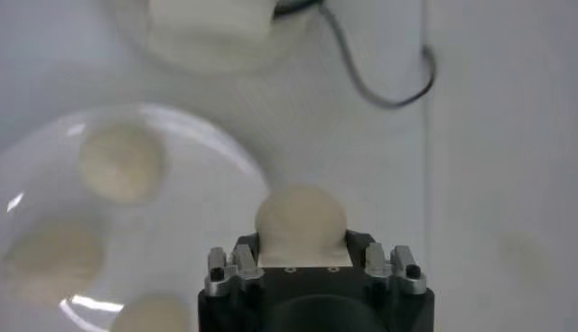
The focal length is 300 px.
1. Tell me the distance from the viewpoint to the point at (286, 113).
41.3cm
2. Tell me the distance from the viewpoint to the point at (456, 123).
50.4cm
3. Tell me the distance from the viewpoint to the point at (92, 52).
34.2cm
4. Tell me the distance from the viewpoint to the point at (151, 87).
36.0cm
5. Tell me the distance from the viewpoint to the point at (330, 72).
43.9cm
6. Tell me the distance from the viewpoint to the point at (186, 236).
35.4cm
